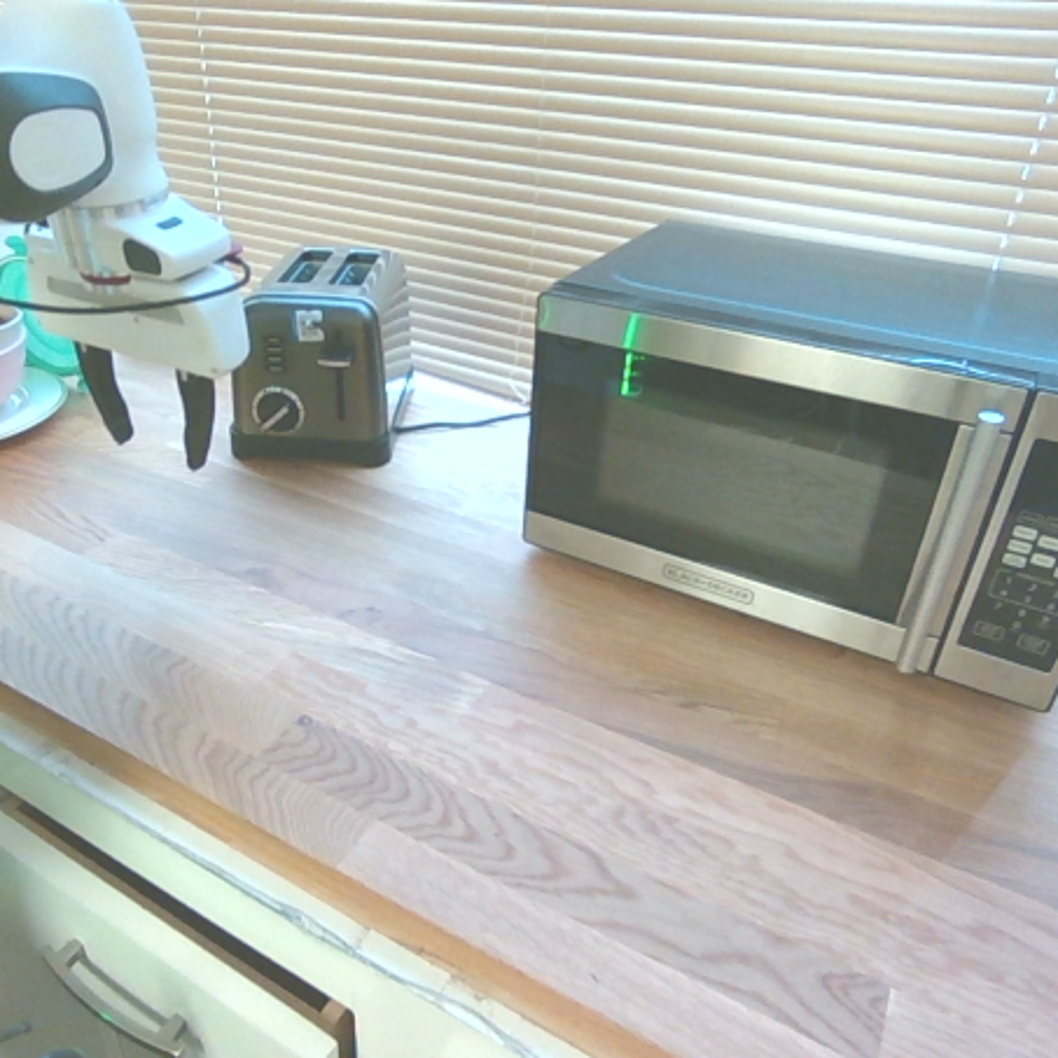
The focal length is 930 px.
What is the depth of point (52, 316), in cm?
75.0
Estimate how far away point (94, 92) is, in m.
0.575
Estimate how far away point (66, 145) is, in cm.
56.4
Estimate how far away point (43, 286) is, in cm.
73.7
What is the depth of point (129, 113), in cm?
61.7
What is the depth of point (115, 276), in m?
0.677
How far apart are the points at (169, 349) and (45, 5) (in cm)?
23.3
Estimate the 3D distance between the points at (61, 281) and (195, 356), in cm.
13.5
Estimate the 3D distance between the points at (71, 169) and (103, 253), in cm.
8.5
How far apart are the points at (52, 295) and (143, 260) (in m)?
0.137
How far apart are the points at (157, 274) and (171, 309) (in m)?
0.033
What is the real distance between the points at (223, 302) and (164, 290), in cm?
4.3
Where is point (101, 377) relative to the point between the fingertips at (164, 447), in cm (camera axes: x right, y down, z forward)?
-4.5, -5.7, -2.3
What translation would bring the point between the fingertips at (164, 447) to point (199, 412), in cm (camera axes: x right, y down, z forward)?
4.4, -2.5, -5.7
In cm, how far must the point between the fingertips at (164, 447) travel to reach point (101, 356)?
9.0
